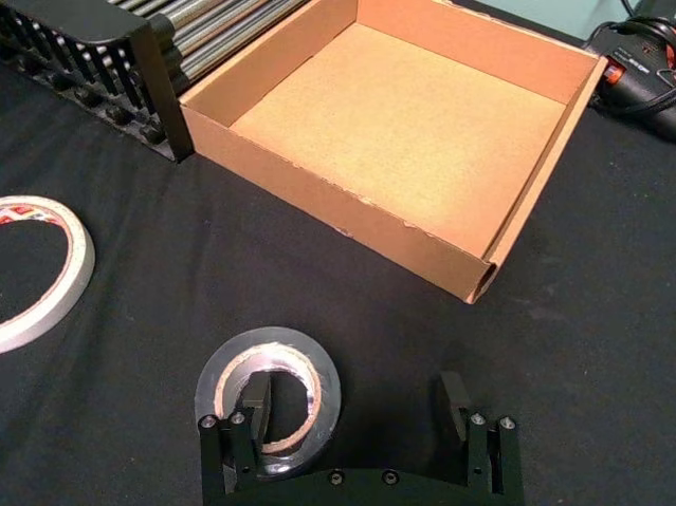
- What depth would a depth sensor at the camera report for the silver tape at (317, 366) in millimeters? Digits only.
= 188
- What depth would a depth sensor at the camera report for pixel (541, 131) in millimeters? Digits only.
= 290
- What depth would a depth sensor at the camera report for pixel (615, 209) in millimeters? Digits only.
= 255
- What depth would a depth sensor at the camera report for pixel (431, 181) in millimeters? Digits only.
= 263
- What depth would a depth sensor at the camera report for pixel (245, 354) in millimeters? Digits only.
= 190
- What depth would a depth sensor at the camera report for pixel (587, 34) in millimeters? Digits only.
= 358
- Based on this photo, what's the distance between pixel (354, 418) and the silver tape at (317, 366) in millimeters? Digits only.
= 29
